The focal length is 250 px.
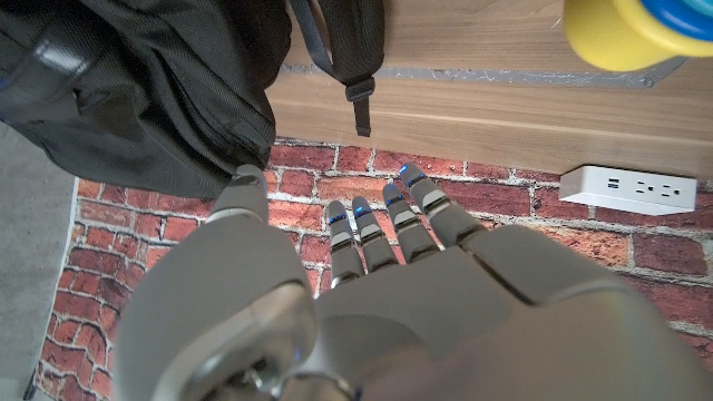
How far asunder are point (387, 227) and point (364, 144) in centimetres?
17.7

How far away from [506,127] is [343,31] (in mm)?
287

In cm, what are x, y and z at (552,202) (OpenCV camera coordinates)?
(39.1, -0.9, 48.2)

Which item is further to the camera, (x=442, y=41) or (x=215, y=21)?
(x=442, y=41)

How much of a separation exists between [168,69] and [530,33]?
0.276 m

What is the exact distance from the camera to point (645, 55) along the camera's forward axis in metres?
0.119

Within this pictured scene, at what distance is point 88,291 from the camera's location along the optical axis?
77.8 cm

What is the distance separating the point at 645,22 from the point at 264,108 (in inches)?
8.06

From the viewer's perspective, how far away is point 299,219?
60.6 centimetres

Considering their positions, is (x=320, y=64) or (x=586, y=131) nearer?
(x=320, y=64)

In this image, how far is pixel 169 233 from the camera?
2.138 feet

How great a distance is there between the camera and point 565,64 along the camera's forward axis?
0.230 meters

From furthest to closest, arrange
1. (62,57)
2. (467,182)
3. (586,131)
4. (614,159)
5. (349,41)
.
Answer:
(467,182) → (614,159) → (586,131) → (349,41) → (62,57)

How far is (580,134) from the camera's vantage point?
33.0 cm

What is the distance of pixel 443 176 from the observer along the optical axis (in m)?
0.529

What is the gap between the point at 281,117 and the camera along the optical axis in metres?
0.512

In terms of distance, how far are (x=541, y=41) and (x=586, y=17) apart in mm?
106

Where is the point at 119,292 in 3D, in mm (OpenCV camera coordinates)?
(-693, 235, 743)

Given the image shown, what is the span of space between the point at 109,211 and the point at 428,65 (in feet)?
3.372

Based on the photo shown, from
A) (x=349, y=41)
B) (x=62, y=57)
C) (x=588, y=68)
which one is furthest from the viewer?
(x=588, y=68)

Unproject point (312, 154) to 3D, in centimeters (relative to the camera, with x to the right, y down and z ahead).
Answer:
(-9.7, -12.2, 62.1)

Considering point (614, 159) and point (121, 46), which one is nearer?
point (121, 46)

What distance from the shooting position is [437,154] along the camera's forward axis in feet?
1.690
